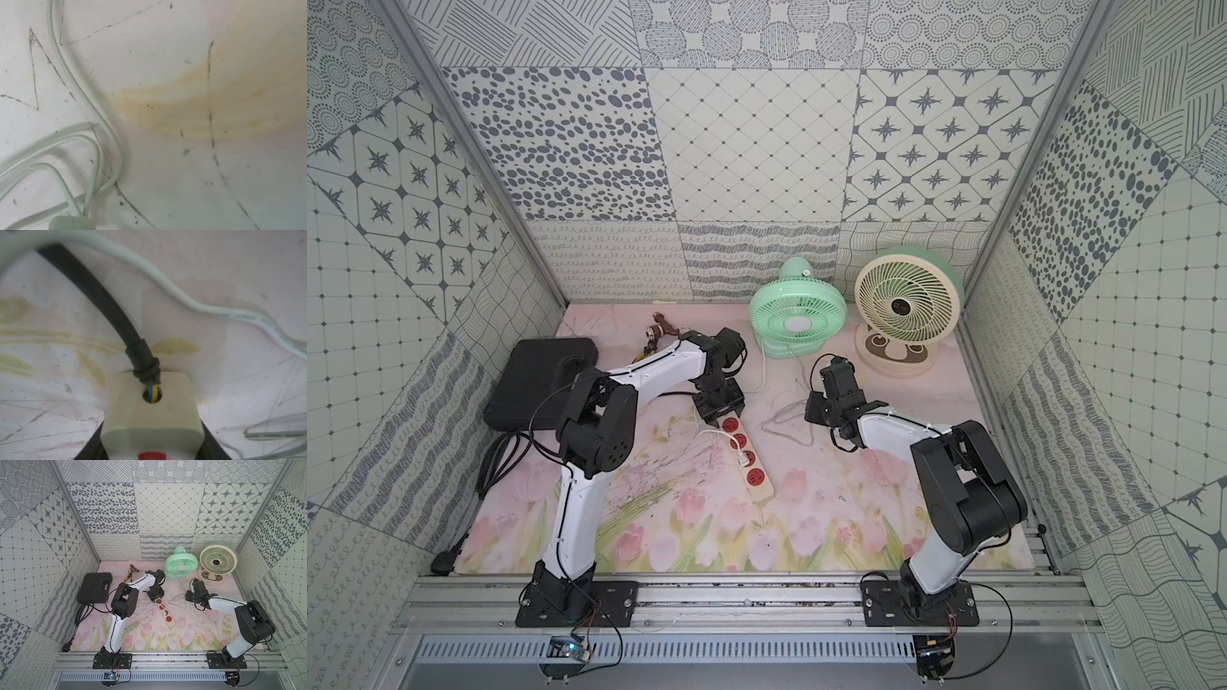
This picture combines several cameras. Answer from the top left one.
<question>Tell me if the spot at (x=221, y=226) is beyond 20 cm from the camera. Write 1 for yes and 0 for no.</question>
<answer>0</answer>
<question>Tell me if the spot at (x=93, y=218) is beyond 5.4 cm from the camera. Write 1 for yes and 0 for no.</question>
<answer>1</answer>
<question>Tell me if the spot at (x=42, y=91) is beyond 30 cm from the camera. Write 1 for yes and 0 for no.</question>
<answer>0</answer>
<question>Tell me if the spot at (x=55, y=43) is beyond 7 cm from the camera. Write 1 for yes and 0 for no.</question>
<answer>1</answer>
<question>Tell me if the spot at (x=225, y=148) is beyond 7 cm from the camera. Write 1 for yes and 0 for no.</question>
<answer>1</answer>
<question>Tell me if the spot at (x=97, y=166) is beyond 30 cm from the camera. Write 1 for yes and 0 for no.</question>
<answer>0</answer>
